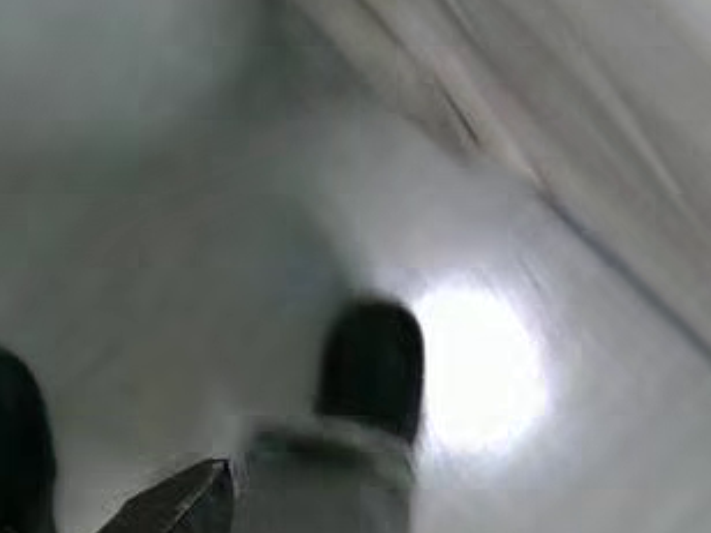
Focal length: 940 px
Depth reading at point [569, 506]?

Approx. 58.9 cm.

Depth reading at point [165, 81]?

Approx. 60.0 cm.

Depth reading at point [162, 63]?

Approx. 60.0 cm.

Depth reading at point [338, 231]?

Approx. 60.0 cm.

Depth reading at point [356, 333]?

Approx. 59.7 cm.

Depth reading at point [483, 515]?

Approx. 58.8 cm.

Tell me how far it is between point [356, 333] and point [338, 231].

Approx. 6.5 cm.

